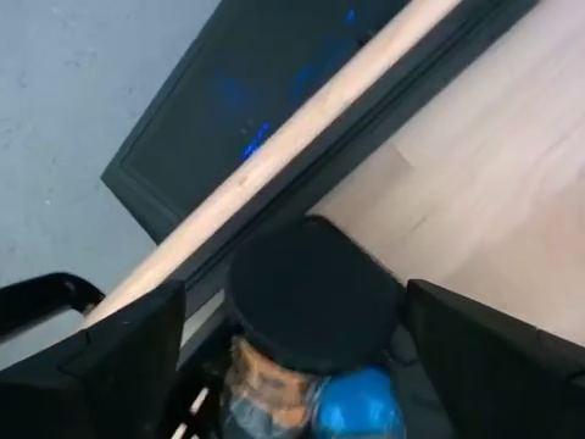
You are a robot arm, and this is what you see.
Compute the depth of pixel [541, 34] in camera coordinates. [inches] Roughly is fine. Approximately 7 inches.
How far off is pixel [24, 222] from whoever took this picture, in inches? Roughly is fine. Estimated at 43 inches.
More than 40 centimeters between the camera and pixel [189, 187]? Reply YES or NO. YES.
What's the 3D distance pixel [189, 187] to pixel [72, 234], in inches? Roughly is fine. Roughly 29 inches in a straight line.
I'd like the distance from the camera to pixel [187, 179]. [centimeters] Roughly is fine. Pixel [187, 179] sits about 53 centimeters away.
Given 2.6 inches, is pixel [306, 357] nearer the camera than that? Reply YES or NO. NO.
